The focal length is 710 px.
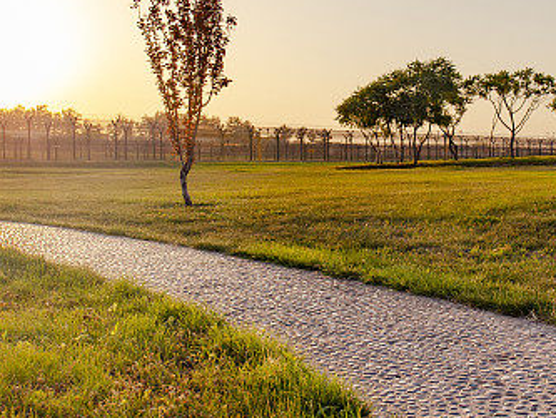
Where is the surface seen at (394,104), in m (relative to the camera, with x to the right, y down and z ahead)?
(9.69, -8.58, 58.06)

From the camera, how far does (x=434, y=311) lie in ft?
24.0

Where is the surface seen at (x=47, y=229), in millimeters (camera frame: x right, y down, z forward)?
(-4477, 422, 15416)

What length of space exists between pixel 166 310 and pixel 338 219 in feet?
27.6

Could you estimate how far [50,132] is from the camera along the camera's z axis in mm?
68878

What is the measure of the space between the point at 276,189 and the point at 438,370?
20.4 m

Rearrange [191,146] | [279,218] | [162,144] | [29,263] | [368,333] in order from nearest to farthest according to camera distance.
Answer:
[368,333] < [29,263] < [279,218] < [191,146] < [162,144]

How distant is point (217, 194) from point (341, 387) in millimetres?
19350

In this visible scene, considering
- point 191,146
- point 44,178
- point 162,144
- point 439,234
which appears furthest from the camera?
point 162,144

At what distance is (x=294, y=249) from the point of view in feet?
37.4

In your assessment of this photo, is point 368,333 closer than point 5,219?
Yes

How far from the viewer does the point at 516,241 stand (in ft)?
36.3

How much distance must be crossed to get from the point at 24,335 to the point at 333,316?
276 cm

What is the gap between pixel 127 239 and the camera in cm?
1376

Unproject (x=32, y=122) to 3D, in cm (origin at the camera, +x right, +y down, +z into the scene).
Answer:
(-1958, -705, 6351)

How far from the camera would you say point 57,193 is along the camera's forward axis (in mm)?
25978

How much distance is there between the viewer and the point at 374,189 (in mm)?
23496

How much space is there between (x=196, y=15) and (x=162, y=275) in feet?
37.2

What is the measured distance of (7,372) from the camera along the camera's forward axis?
17.3ft

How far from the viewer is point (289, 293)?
8497mm

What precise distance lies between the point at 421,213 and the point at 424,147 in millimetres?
63713

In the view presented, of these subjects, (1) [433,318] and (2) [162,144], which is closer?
(1) [433,318]

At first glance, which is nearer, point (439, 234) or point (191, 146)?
point (439, 234)
